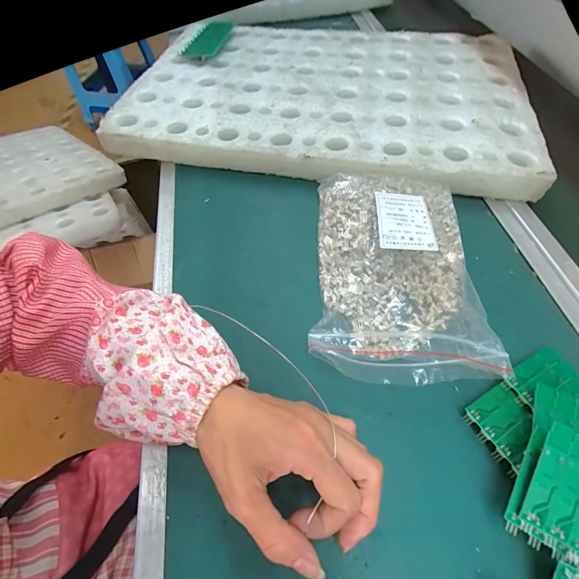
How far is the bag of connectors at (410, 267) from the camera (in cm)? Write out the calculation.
Edge pixels: (407, 179), (407, 385)
Physical size ≈ 19.9 cm
Size in the image = 385 − 179 = 206 px
Focal length ≈ 320 px
Distance = focal length × physical size / size in the image = 320 × 19.9 / 206 = 30.9 cm
